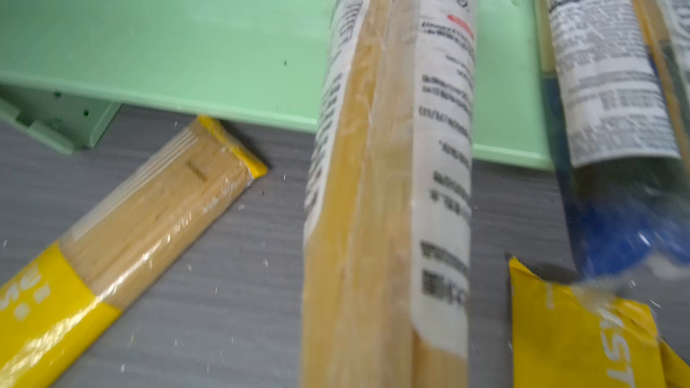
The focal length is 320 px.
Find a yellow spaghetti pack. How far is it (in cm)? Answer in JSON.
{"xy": [42, 319], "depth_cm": 21.8}
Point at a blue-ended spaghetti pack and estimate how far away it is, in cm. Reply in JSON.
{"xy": [668, 208], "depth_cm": 11.5}
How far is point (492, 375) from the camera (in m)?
0.222
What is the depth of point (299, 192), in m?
0.285
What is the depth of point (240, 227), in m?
0.272
